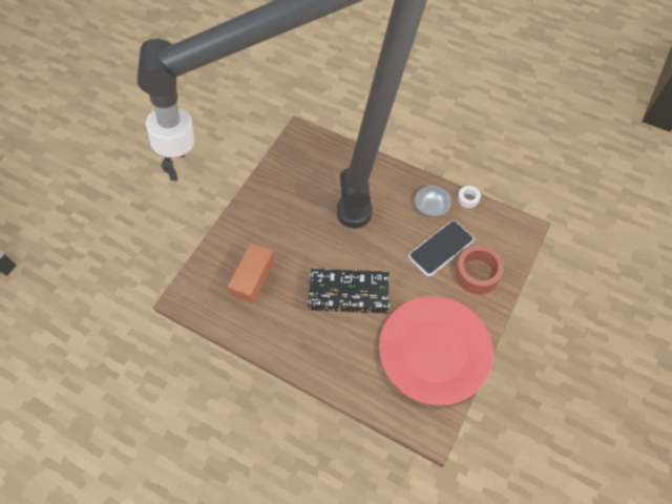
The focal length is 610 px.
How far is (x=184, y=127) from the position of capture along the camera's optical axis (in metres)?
1.124

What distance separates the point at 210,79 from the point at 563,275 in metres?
1.590

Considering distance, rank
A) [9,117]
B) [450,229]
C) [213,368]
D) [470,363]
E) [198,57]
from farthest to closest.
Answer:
[9,117] → [213,368] → [450,229] → [470,363] → [198,57]

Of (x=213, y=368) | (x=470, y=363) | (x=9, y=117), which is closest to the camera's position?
(x=470, y=363)

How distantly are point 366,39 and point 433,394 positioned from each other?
72.04 inches

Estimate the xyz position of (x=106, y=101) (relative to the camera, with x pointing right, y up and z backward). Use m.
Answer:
(-0.937, 0.615, -2.471)

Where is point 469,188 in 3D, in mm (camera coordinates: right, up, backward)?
(324, 154, -1464)

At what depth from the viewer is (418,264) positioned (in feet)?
4.538

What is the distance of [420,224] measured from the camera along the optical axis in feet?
4.731

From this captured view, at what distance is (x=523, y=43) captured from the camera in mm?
2583

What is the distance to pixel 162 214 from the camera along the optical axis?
7.256 feet

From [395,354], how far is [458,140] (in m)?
1.296

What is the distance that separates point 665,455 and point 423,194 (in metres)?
1.110

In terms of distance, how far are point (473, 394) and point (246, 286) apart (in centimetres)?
52.9

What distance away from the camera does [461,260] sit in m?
1.341

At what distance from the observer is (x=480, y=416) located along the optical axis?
1852 mm

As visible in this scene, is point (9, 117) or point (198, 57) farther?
point (9, 117)

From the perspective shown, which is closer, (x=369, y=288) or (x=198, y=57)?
(x=198, y=57)

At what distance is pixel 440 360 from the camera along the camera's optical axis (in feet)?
4.200

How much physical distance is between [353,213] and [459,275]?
11.05 inches

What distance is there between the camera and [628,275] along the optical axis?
2065mm

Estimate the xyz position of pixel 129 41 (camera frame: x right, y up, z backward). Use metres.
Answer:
(-0.896, 0.914, -2.629)

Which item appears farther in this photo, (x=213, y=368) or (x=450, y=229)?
(x=213, y=368)
